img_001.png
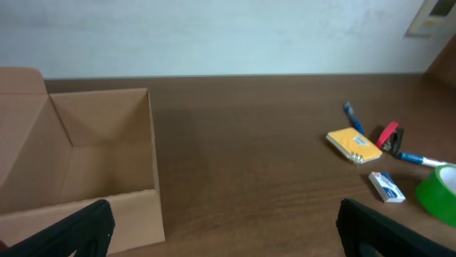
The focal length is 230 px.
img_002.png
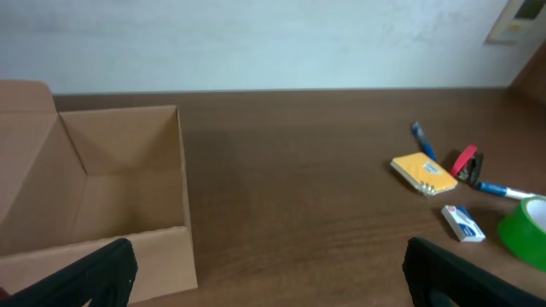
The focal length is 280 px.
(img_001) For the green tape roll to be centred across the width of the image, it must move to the left.
